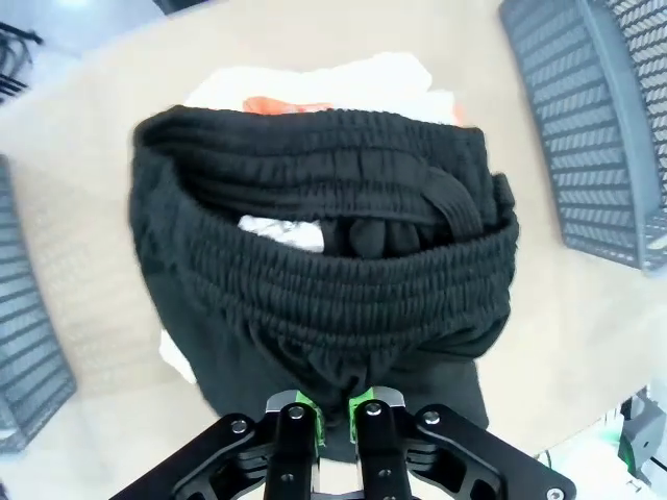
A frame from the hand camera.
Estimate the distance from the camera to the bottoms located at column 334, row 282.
About 105 mm.

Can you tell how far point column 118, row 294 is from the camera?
About 319 mm.

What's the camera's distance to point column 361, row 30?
About 305 mm.

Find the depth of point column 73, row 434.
About 334 mm.

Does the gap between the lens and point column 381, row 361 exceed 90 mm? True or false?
True.

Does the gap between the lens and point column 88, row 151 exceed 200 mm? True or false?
True.

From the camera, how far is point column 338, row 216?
About 112 mm.

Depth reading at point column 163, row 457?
About 346 mm.

